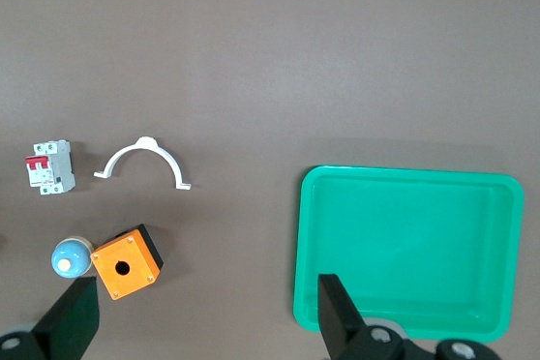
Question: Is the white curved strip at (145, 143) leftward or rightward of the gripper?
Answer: left

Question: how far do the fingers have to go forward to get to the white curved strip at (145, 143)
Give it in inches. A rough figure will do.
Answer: 17 inches

